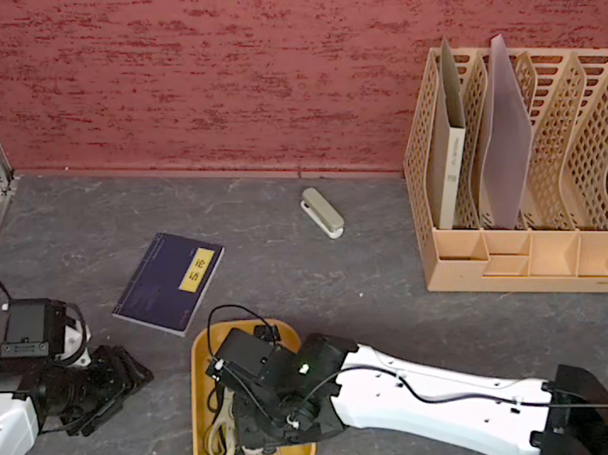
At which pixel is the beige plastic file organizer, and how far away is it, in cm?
(507, 160), 104.8 cm
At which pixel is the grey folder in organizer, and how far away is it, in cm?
(508, 159), 104.7 cm
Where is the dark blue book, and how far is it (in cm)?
(163, 294), 104.3 cm
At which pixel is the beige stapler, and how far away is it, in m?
(314, 204), 1.150 m
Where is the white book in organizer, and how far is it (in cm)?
(451, 125), 88.4 cm
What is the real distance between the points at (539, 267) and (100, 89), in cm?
83.3
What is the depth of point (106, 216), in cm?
116.7
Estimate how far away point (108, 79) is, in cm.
110.0
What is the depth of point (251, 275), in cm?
108.7
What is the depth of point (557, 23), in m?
1.02
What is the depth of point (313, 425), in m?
0.60
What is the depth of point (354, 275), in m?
1.09
